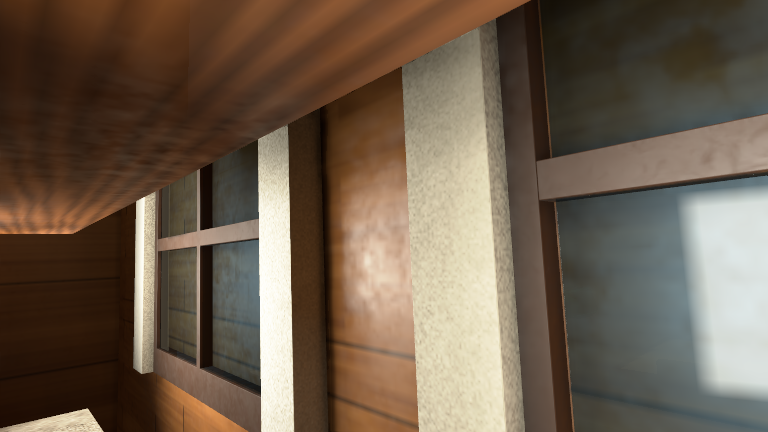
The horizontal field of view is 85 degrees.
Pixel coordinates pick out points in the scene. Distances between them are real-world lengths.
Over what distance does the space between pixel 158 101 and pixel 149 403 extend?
2.466m

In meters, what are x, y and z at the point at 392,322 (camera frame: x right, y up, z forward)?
(0.018, -0.231, 0.906)

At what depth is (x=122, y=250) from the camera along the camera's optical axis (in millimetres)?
2877

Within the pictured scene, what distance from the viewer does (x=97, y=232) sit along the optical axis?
2840mm

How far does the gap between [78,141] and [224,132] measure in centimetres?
15.7

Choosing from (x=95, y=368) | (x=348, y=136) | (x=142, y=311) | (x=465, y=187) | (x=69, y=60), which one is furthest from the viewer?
(x=95, y=368)

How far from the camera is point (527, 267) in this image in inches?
24.69

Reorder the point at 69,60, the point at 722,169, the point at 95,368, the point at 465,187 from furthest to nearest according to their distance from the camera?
the point at 95,368 → the point at 465,187 → the point at 722,169 → the point at 69,60

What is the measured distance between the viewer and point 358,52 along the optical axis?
0.272 m

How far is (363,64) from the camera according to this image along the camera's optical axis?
11.40 inches

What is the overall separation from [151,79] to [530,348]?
1.904 feet

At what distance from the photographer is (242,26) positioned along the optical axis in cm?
23.7

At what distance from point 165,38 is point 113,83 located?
8.9 cm

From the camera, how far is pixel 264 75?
30.0 centimetres

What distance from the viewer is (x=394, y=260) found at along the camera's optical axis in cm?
90.8

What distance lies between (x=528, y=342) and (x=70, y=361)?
10.225ft

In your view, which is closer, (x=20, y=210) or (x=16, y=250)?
(x=20, y=210)

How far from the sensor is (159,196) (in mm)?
2105

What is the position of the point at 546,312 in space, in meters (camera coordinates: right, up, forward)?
(0.235, -0.140, 0.603)

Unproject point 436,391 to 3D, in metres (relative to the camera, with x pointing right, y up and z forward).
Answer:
(0.086, -0.287, 0.683)

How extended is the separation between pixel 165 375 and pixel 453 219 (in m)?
1.812

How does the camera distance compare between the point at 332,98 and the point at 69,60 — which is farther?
the point at 332,98

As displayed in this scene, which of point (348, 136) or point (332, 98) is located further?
point (348, 136)
